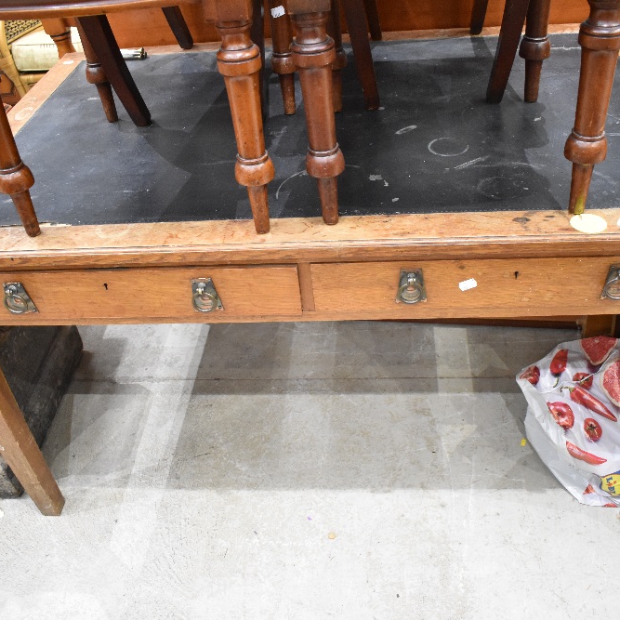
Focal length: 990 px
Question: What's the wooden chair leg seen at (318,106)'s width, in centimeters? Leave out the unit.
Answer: 4.3

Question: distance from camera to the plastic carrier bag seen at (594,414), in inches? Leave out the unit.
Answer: 79.7

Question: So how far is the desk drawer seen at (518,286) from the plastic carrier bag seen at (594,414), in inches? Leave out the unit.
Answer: 19.8

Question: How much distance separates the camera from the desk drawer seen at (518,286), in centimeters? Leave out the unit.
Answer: 165.6

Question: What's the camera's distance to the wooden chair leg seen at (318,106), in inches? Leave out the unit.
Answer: 59.6

